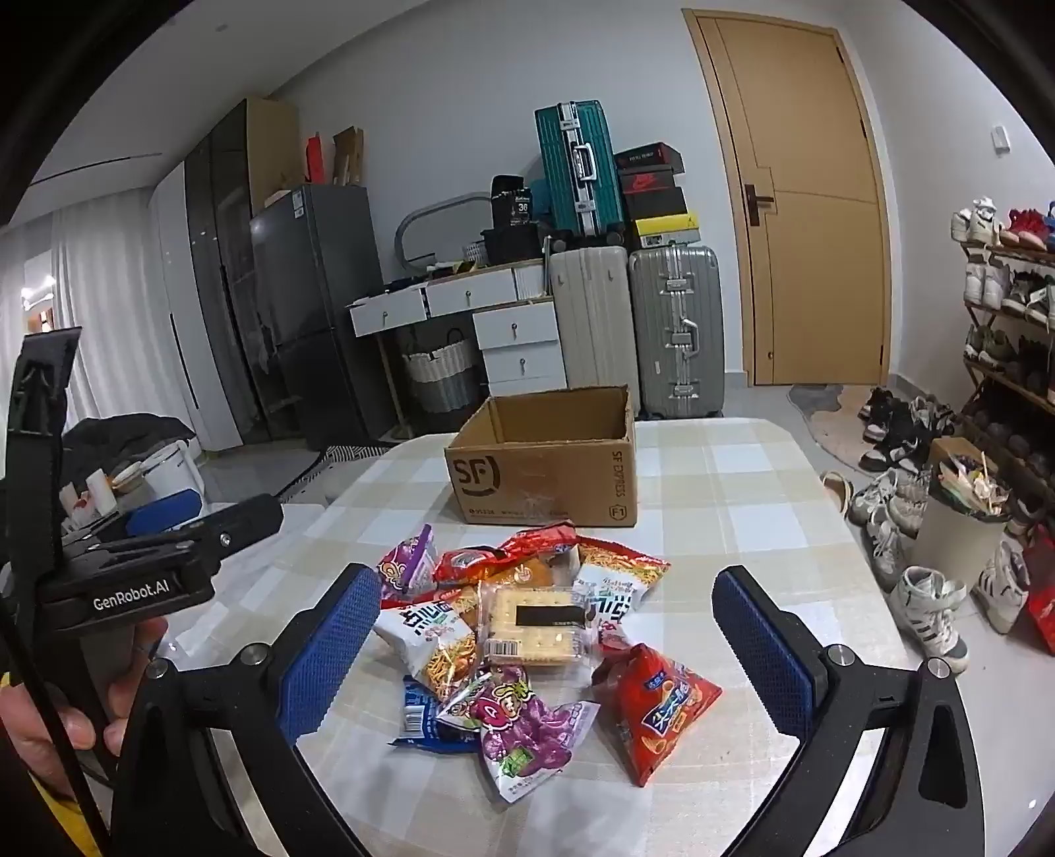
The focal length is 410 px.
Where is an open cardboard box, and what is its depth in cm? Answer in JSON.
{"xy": [548, 475], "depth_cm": 44.0}
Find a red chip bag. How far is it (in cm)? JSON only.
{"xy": [660, 709], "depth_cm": 20.6}
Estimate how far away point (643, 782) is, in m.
0.194
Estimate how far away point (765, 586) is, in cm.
33.1
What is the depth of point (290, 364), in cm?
212.2
